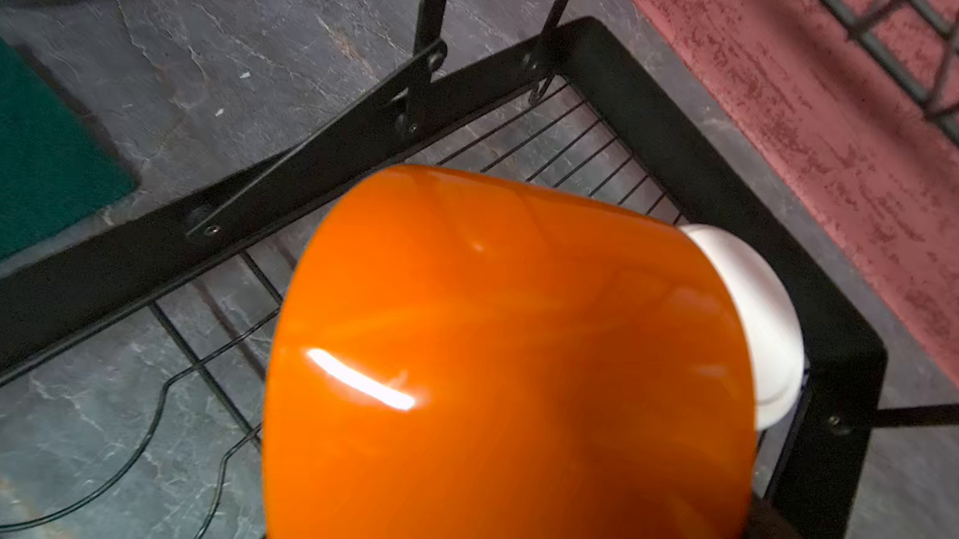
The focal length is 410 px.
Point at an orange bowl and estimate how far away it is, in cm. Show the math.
Location: (583, 407)
Opposite edges: (266, 396), (753, 394)
Apparent size = sqrt((753 - 266)^2 + (396 - 394)^2) = 487 px
Actual size ≈ 7.6 cm
Distance = focal length * actual size / apparent size = 410 * 7.6 / 487 = 6.4 cm
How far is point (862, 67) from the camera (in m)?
0.347
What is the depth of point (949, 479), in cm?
33.3
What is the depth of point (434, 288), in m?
0.064
